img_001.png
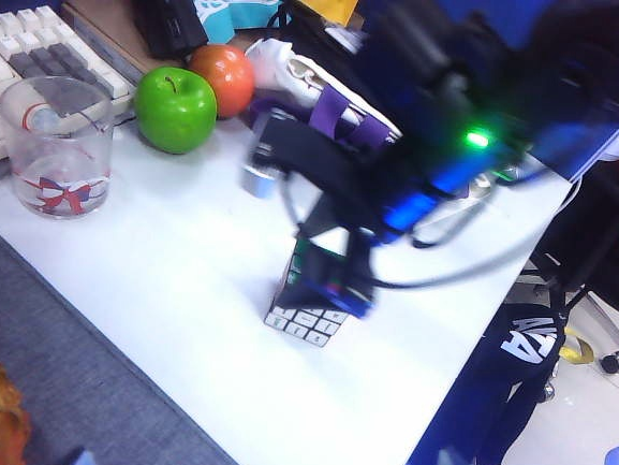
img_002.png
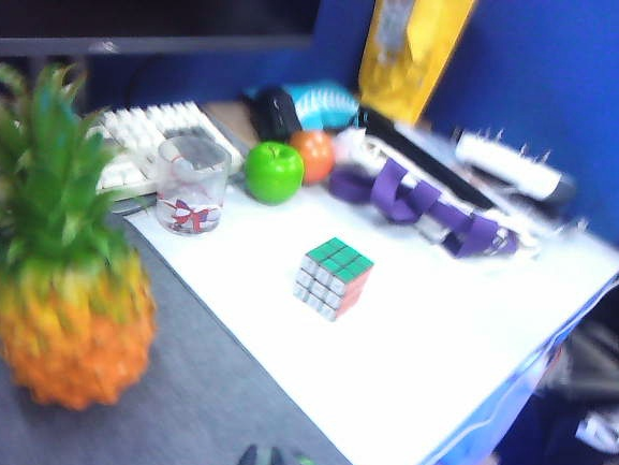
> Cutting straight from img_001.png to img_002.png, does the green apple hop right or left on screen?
right
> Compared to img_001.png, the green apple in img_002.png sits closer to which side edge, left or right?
right
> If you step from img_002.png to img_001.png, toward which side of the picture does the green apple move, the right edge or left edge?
left edge
